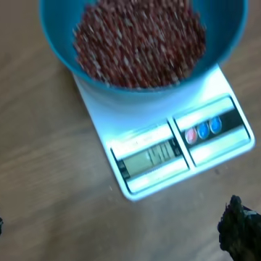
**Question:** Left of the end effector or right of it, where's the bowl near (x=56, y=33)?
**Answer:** Left

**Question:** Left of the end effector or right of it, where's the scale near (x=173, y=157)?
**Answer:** Right

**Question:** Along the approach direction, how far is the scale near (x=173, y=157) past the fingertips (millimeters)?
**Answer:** 140 millimeters

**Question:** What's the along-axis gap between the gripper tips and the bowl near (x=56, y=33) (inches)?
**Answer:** 6.2 inches

